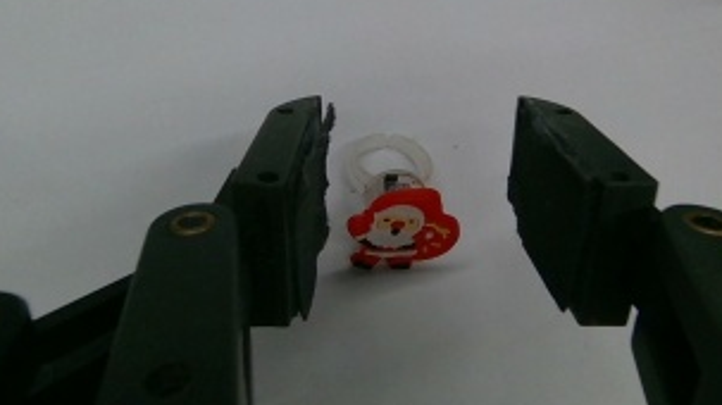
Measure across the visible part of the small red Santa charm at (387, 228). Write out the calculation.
Real span ≈ 2.5 cm
Opposite edges: (349, 228), (458, 228)
Span in the image = 458 − 349 = 109 px
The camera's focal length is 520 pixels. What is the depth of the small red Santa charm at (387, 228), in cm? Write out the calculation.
Depth = focal length × real span ÷ span in the image = 520 × 2.5 ÷ 109 = 11.9 cm
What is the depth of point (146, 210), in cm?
12.0
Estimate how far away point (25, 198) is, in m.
0.116
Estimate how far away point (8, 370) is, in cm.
5.3
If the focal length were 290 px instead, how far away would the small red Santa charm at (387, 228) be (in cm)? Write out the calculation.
Depth = focal length × real span ÷ span in the image = 290 × 2.5 ÷ 109 = 6.7 cm
